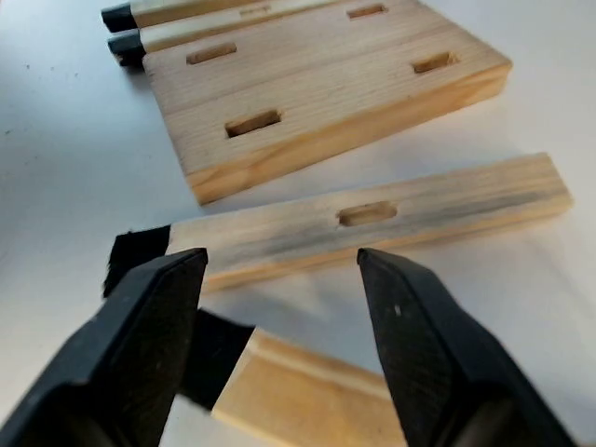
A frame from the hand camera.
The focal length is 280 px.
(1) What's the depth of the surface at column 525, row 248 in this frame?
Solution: About 15.4 centimetres.
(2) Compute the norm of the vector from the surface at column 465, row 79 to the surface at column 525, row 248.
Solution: About 11.7 centimetres.
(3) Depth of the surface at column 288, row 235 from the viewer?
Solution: About 14.5 centimetres.
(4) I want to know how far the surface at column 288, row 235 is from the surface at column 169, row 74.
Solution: About 16.5 centimetres.
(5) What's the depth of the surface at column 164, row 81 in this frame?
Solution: About 20.7 centimetres.
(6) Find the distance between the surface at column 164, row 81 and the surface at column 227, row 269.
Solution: About 16.1 centimetres.
